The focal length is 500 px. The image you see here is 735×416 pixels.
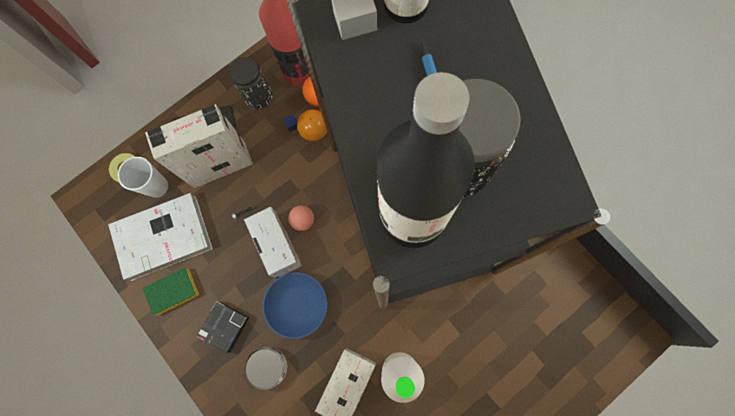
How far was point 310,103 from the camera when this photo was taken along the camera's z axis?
1.178 m

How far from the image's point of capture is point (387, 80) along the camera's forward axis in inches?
23.91

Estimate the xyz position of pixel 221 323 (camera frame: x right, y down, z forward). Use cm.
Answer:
(-31.4, 24.9, 107.1)

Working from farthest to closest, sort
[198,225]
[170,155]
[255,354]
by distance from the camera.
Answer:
[198,225]
[255,354]
[170,155]

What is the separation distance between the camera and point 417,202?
0.371 metres

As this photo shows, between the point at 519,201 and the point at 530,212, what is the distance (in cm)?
1.8

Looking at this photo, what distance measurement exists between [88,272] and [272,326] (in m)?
1.265

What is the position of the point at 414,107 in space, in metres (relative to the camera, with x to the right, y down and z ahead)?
(0.027, -0.057, 0.280)

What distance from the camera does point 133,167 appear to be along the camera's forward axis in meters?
1.110

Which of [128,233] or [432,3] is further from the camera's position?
[128,233]

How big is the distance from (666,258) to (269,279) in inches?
61.61

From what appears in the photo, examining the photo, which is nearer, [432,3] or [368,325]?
[432,3]

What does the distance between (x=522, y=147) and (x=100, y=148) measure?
1.991 m

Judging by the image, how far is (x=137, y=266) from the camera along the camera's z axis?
1.100m

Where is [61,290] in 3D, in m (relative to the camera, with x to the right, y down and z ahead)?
(-1.199, 0.324, 1.948)

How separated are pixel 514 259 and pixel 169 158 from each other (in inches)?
27.32

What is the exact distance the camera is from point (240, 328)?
106.9cm

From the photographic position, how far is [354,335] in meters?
1.083

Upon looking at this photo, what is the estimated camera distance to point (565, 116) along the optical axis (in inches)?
80.29

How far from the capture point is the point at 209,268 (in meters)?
1.129

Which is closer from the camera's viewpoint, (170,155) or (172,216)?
(170,155)

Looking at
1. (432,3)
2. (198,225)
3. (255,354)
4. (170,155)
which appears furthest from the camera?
(198,225)

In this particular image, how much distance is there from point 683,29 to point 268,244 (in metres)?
2.052
